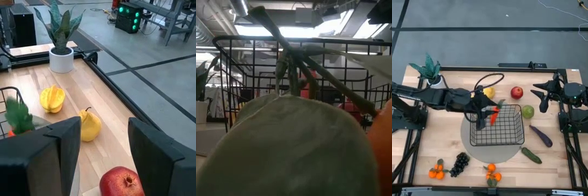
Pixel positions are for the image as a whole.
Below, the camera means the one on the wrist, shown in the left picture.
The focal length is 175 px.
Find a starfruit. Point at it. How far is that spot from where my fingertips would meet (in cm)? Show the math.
Where the fingertips would meet: at (102, 126), depth ≈ 10.9 cm
Starfruit: at (52, 99), depth ≈ 49.7 cm
Ahead = object depth - fingertip depth = 49.7 - 10.9 = 38.8 cm
Right of the fingertips ≈ -10.6 cm
Down from the fingertips ≈ -1.0 cm
Straight-line distance = sqrt(ahead^2 + right^2 + down^2) = sqrt(38.8^2 + (-10.6)^2 + (-1.0)^2) = 40.2 cm
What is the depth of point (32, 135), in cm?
6.7
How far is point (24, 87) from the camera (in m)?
0.606
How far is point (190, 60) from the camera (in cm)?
301.5
